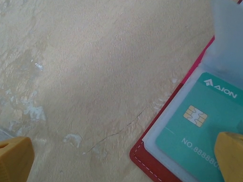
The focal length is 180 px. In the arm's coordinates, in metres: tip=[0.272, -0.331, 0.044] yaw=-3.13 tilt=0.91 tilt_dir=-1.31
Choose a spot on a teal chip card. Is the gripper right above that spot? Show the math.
Teal chip card: at (217, 119)
Where the gripper would land: (134, 145)
Offset right in the picture ≈ 0.049 m
Offset up in the picture ≈ 0.012 m
Picture right, in the arm's axes = (cos(yaw), sin(yaw)) = (cos(-3.13), sin(-3.13)) = (-1.000, -0.012)
Picture up, in the arm's axes = (-sin(yaw), cos(yaw)) = (0.012, -1.000)
Move = offset right × picture right + offset up × picture up = 0.049 × (-1.000, -0.012) + 0.012 × (0.012, -1.000) = (-0.049, -0.013) m
Target = tip + move = (0.272, -0.331) + (-0.049, -0.013) = (0.223, -0.344) m
Length of the move = √((-0.049)² + (-0.013)²) = 0.051 m
Lined up (within 0.02 m)? 0.051 ≥ 0.02, so no
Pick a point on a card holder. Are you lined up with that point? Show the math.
Card holder: at (148, 168)
Where the gripper would land: (134, 145)
Offset right in the picture ≈ 0.009 m
Offset up in the picture ≈ -0.013 m
Picture right, in the arm's axes = (cos(yaw), sin(yaw)) = (cos(-3.13), sin(-3.13)) = (-1.000, -0.012)
Picture up, in the arm's axes = (-sin(yaw), cos(yaw)) = (0.012, -1.000)
Move = offset right × picture right + offset up × picture up = 0.009 × (-1.000, -0.012) + (-0.013) × (0.012, -1.000) = (-0.009, 0.013) m
Target = tip + move = (0.272, -0.331) + (-0.009, 0.013) = (0.263, -0.318) m
Length of the move = √((-0.009)² + 0.013²) = 0.016 m
Lined up (within 0.02 m)? 0.016 < 0.02, so yes
